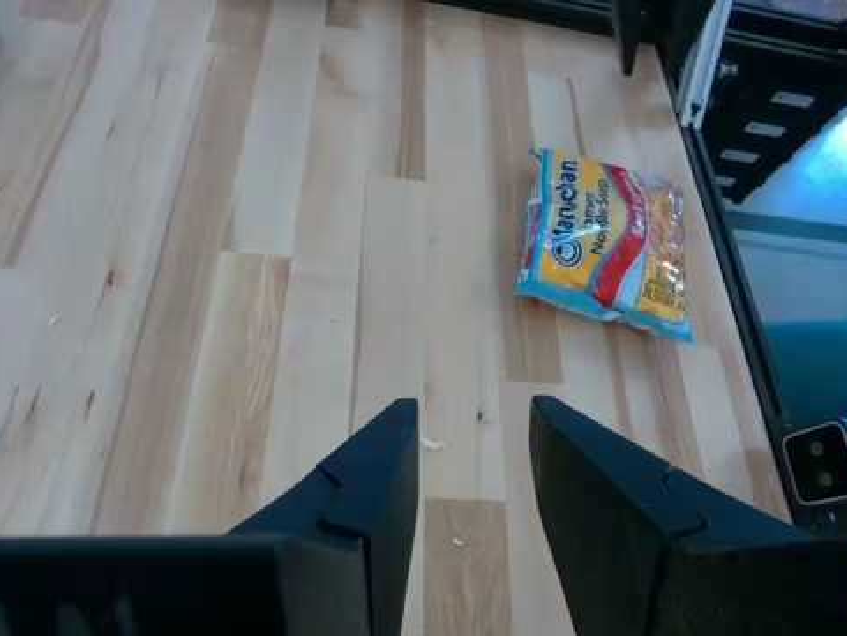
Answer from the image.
The width of the noodle packet at (604, 230) is 4.3 inches.
